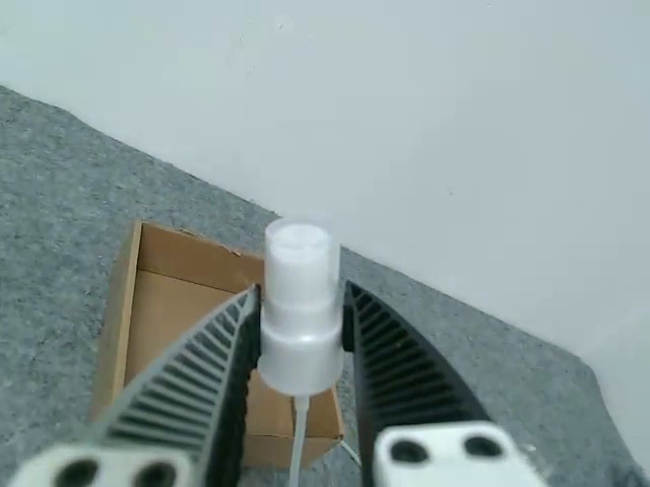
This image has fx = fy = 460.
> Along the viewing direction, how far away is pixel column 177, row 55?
It's about 41.1 centimetres away.
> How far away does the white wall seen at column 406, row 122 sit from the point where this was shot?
It's 44.5 centimetres away.
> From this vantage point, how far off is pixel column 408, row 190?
Somewhere near 50.8 centimetres.
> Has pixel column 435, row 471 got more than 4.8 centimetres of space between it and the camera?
Yes
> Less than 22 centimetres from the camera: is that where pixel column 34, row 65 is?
No
